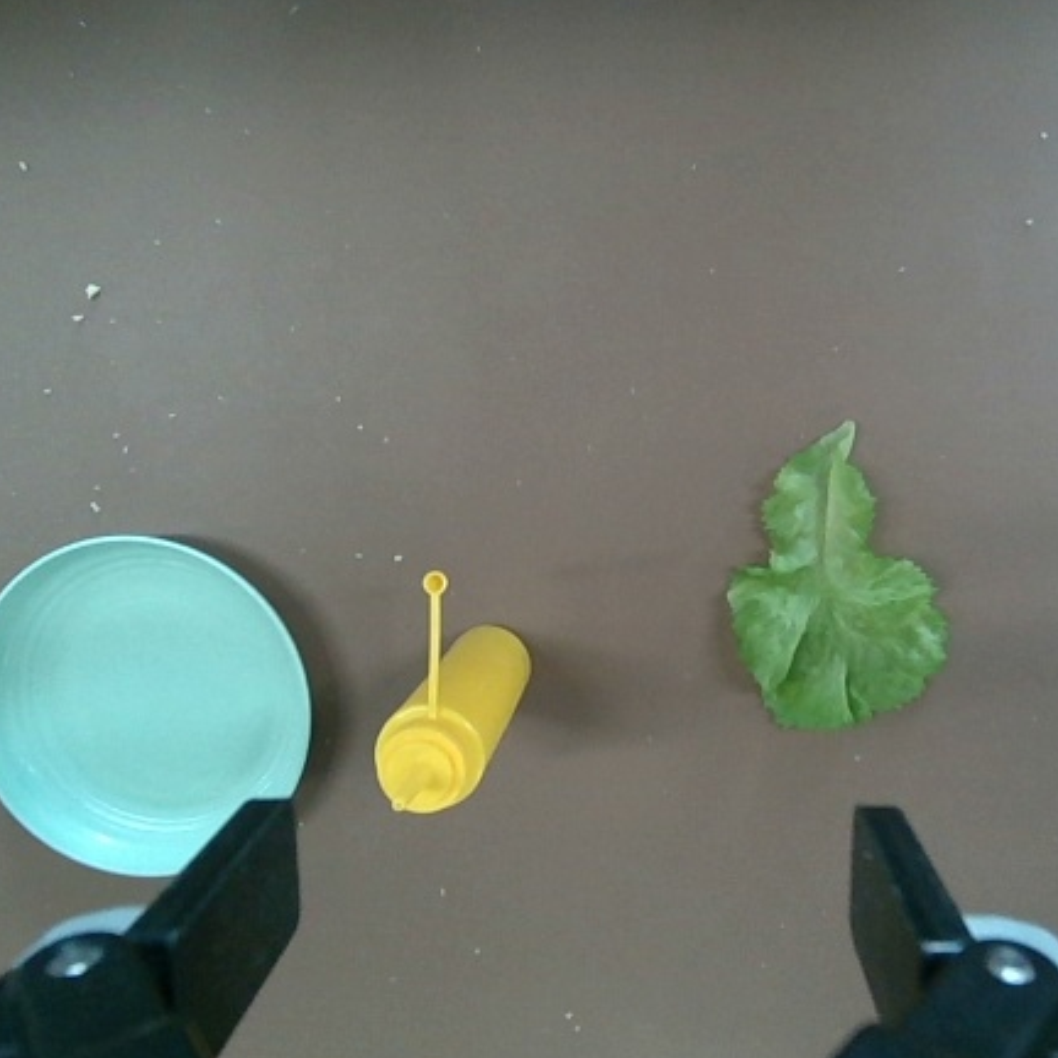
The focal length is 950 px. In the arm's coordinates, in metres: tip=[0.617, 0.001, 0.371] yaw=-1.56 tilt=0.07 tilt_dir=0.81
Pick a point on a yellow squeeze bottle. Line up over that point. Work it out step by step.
Yellow squeeze bottle: pixel (434, 748)
Where the gripper would land: (651, 540)
Offset right in the picture: about -0.087 m
Offset up in the picture: about -0.066 m
Picture right, in the arm's axes = (cos(yaw), sin(yaw)) = (cos(-1.56), sin(-1.56)) = (0.011, -1.000)
Picture up, in the arm's axes = (-sin(yaw), cos(yaw)) = (1.000, 0.011)
Move = offset right * picture right + offset up * picture up = -0.087 * (0.011, -1.000) + (-0.066) * (1.000, 0.011) = (-0.067, 0.086) m
New position = tip + move = (0.617, 0.001) + (-0.067, 0.086) = (0.550, 0.087) m
Distance to move = sqrt((-0.067)^2 + 0.086^2) = 0.109 m
Lined up before the move (within 0.02 m)? 0.109 >= 0.02, so no
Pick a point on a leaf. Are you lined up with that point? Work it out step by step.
Leaf: pixel (843, 635)
Where the gripper would land: (651, 540)
Offset right in the picture: about 0.106 m
Offset up in the picture: about -0.053 m
Picture right, in the arm's axes = (cos(yaw), sin(yaw)) = (cos(-1.56), sin(-1.56)) = (0.011, -1.000)
Picture up, in the arm's axes = (-sin(yaw), cos(yaw)) = (1.000, 0.011)
Move = offset right * picture right + offset up * picture up = 0.106 * (0.011, -1.000) + (-0.053) * (1.000, 0.011) = (-0.052, -0.107) m
New position = tip + move = (0.617, 0.001) + (-0.052, -0.107) = (0.565, -0.106) m
Distance to move = sqrt((-0.052)^2 + (-0.107)^2) = 0.119 m
Lined up (within 0.02 m)? 0.119 >= 0.02, so no
